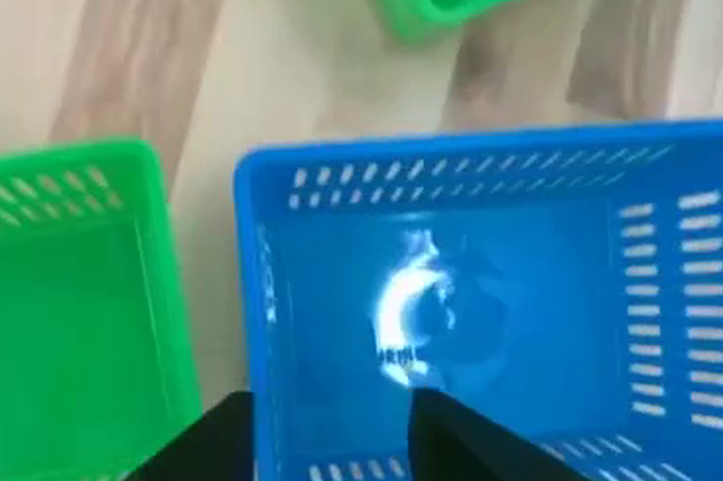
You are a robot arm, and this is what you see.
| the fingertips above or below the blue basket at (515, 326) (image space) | below |
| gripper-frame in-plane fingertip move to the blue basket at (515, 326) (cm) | right by 8.3, down by 3.7 |
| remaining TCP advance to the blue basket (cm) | 13.1 |
